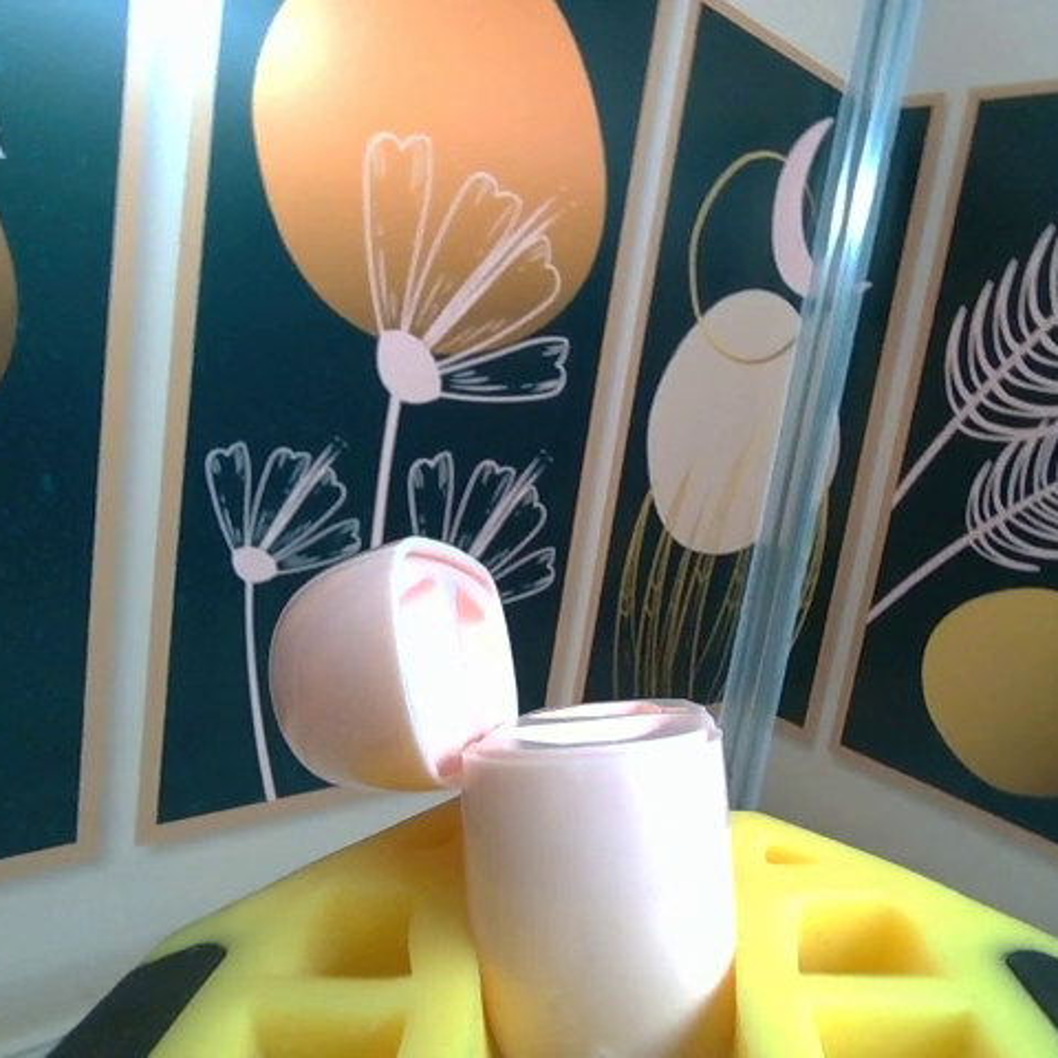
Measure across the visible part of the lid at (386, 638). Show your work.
Actual span ≈ 2.0 cm
Edge pixels: (373, 552), (409, 788)
Span in the image = √((409 - 373)² + (788 - 552)²) = 239 px
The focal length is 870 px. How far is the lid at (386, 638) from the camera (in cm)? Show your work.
Distance = focal length · actual span / span in the image = 870 · 2.0 / 239 = 7.3 cm
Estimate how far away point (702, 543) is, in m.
0.835
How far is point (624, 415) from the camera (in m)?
0.725
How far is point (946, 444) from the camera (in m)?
0.787
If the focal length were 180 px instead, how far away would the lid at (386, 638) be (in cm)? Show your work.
Distance = focal length · actual span / span in the image = 180 · 2.0 / 239 = 1.5 cm
